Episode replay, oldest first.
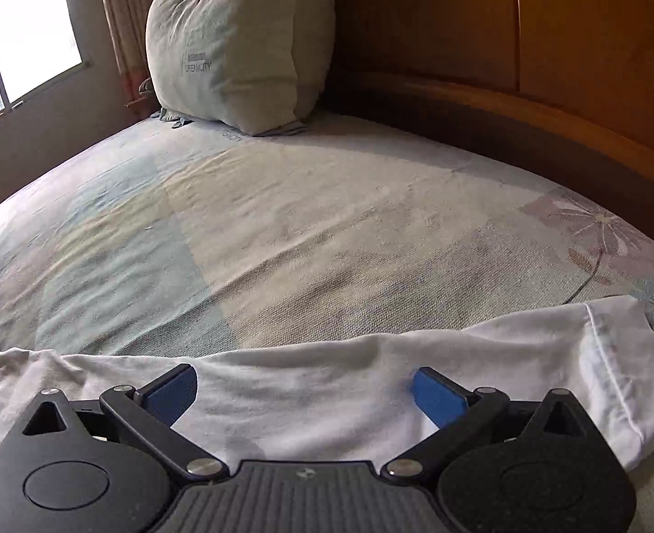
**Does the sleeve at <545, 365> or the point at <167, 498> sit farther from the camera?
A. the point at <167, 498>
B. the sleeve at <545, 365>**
B

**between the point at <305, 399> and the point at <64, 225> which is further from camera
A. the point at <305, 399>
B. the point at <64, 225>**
B

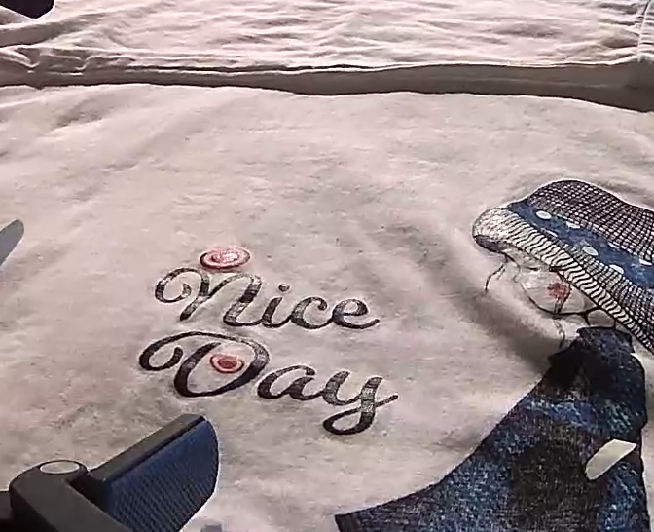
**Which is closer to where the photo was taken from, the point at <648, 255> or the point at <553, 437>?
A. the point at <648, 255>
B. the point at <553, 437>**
B

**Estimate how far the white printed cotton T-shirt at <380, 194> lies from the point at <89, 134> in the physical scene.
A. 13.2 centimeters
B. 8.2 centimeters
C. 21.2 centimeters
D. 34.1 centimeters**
A

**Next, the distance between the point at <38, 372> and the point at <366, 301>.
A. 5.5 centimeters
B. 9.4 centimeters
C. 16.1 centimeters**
B

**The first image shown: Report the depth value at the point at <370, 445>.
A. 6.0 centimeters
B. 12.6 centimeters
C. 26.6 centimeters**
B

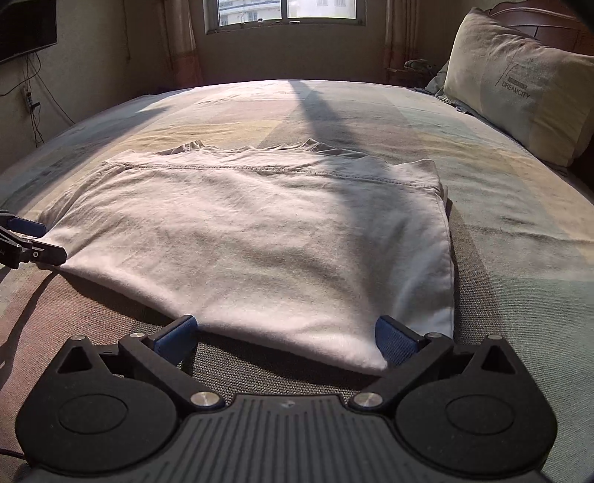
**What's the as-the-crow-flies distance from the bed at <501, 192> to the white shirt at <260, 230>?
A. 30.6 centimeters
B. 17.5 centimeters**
A

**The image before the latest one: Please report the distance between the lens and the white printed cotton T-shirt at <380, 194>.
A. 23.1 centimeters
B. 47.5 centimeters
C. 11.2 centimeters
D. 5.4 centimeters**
A

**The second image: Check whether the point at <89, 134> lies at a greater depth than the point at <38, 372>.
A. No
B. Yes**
B

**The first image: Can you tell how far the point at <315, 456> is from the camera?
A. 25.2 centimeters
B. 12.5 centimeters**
B

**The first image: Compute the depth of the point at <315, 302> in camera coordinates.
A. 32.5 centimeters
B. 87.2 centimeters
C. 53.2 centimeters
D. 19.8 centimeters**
D

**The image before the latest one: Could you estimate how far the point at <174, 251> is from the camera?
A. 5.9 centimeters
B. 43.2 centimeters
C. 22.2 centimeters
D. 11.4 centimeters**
C

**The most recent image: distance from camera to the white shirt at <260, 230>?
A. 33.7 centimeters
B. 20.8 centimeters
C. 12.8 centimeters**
B

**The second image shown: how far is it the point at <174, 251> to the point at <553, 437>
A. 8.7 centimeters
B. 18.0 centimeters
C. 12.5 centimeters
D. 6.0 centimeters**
C

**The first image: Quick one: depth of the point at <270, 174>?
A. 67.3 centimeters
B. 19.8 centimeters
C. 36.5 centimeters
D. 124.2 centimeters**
C

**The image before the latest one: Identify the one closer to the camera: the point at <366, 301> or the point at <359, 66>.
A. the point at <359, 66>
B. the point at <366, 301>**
B

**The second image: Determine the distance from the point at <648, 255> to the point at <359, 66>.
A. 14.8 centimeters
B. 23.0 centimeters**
A

